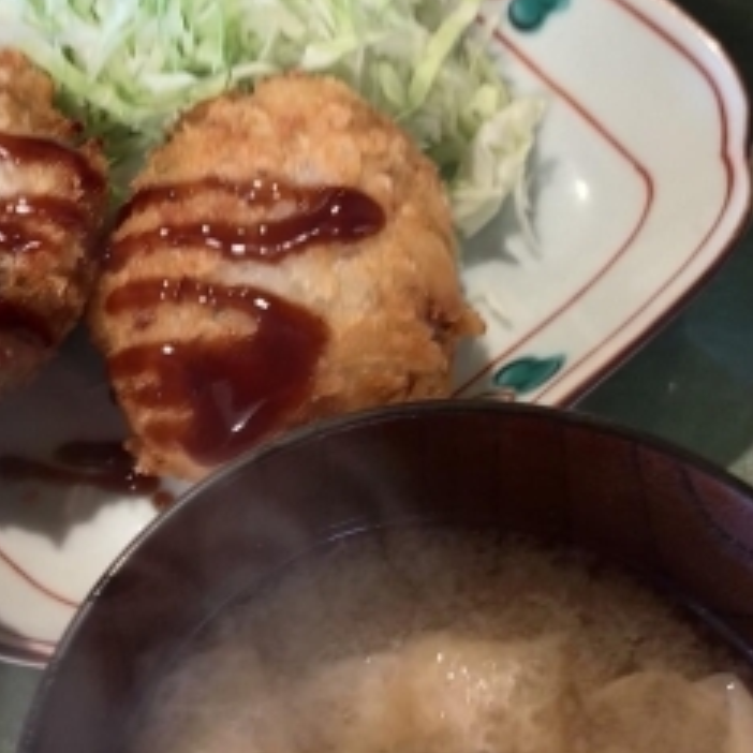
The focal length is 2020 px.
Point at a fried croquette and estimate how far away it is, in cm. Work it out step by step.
Location: (275, 275)
Endpoints: (130, 445), (403, 133)
Apparent span = √((403 − 130)² + (445 − 133)²) = 415 px
Real span ≈ 7.3 cm
Distance = focal length × real span ÷ apparent span = 2020 × 7.3 ÷ 415 = 35.5 cm
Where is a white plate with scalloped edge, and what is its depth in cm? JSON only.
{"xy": [46, 439], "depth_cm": 37.3}
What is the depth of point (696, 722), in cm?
28.5
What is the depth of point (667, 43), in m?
0.40
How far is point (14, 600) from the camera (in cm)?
34.5
